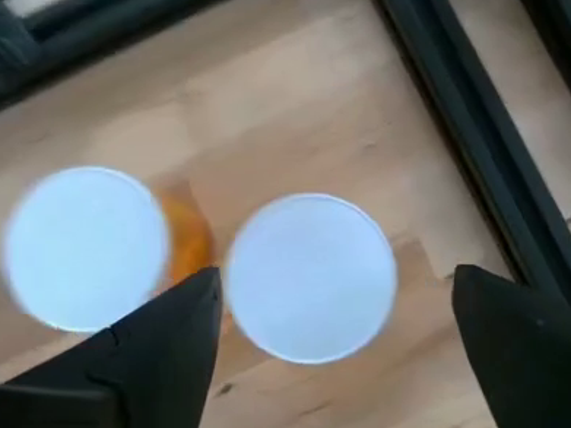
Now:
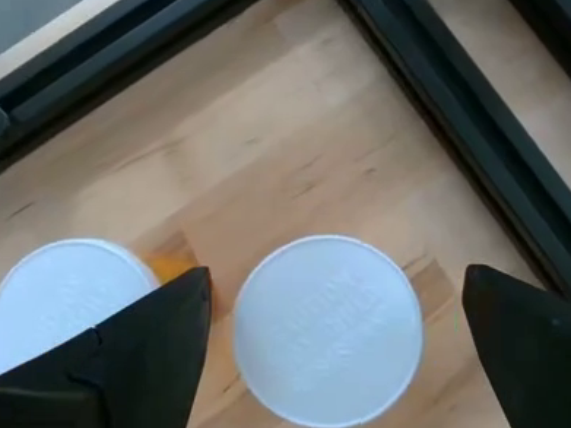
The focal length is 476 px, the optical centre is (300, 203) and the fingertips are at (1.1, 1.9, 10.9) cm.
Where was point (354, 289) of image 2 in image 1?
[341, 248]
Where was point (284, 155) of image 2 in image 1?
[293, 120]
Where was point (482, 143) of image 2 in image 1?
[476, 136]
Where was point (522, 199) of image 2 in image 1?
[503, 192]
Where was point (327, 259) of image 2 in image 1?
[320, 218]
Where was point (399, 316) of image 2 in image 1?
[376, 278]
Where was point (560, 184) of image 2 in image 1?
[541, 185]
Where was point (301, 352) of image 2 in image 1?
[284, 293]
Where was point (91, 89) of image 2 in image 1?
[120, 32]
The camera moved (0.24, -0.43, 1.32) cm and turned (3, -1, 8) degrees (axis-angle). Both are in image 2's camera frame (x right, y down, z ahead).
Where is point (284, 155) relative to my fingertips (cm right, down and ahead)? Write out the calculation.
Match in image 1: (293, 120)
Lens distortion: small
With the camera's turn undone = (293, 120) rotated by (-3, 1, -8) degrees = (292, 147)
Shift in x = 292 - 284 = 8 px, too small to triangulate
Depth by eye ≈ 18.3 cm
Right of the camera = (x - centre x) · depth / focal length = (284 - 300) · 18.3 / 476 = -0.6 cm
Down from the camera = (y - centre y) · depth / focal length = (155 - 203) · 18.3 / 476 = -1.8 cm
Offset = (right, down, depth) - fingertips = (-0.6, -1.8, 18.3) - (1.1, 1.9, 10.9) = (-1.7, -3.7, 7.4) cm
Would the fingertips close on that exact spot? no
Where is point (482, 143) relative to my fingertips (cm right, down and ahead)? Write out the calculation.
Match in image 1: (476, 136)
Lens distortion: small
With the camera's turn undone = (476, 136) rotated by (-3, 1, -8) degrees = (475, 136)
Shift in x = 475 - 482 = -7 px, too small to triangulate
Depth by eye ≈ 16.1 cm
Right of the camera = (x - centre x) · depth / focal length = (482 - 300) · 16.1 / 476 = 6.2 cm
Down from the camera = (y - centre y) · depth / focal length = (143 - 203) · 16.1 / 476 = -2.0 cm
Offset = (right, down, depth) - fingertips = (6.2, -2.0, 16.1) - (1.1, 1.9, 10.9) = (5.1, -3.9, 5.2) cm
Would the fingertips close on that exact spot? no
